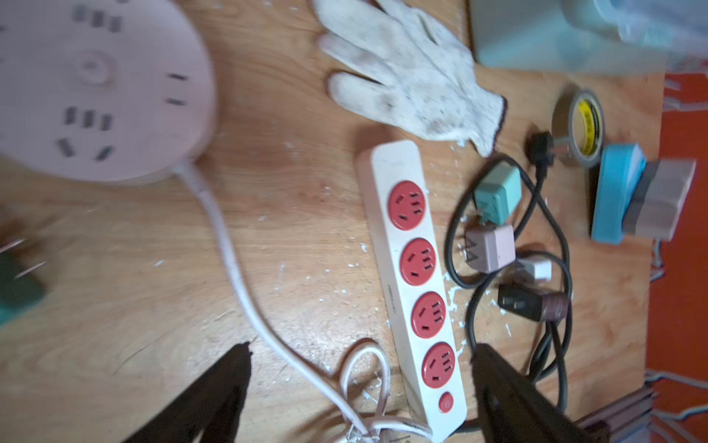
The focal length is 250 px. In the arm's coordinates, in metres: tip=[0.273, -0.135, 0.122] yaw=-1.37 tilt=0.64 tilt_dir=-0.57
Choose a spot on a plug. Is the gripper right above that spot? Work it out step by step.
Plug: at (537, 303)
Spot straight below the gripper: (292, 284)
Gap right in the picture ≈ 0.241 m
Gap up in the picture ≈ -0.040 m
Picture right, in the arm's axes = (cos(yaw), sin(yaw)) = (cos(-1.37), sin(-1.37)) = (0.199, -0.980)
Picture up, in the arm's axes = (-sin(yaw), cos(yaw)) = (0.980, 0.199)
Move = gap right × picture right + gap up × picture up = 0.241 × (0.199, -0.980) + (-0.040) × (0.980, 0.199) = (0.009, -0.244) m
Target = tip + move = (0.273, -0.135) + (0.009, -0.244) = (0.282, -0.379) m
Distance to move = √(0.009² + (-0.244)²) = 0.244 m
Lined up (within 0.02 m)? 0.244 ≥ 0.02, so no
